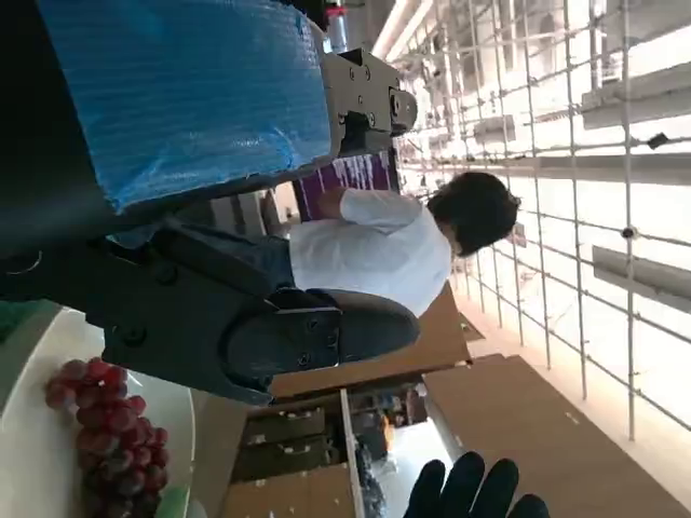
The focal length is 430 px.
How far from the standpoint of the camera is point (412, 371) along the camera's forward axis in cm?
410.0

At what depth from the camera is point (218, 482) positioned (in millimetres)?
2611

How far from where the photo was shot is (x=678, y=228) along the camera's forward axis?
2408 mm

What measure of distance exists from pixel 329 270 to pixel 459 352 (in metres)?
3.333

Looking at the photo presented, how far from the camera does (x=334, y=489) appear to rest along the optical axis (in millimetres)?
2750

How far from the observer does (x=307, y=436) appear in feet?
11.127

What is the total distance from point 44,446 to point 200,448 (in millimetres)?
2438

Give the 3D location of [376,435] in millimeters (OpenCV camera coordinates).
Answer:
(276, 1489, 3619)

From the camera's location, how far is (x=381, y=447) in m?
3.516

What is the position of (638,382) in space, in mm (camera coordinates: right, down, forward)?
(2102, 863, 2990)

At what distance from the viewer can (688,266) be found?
2.391 m

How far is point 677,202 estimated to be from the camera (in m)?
2.392

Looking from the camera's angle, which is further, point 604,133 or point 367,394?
point 367,394

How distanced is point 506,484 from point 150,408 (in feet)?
1.119

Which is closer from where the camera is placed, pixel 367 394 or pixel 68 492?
pixel 68 492

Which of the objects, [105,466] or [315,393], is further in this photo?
[315,393]

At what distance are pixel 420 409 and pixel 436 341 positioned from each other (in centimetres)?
68.7

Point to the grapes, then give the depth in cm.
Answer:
(108, 432), 31.1 cm
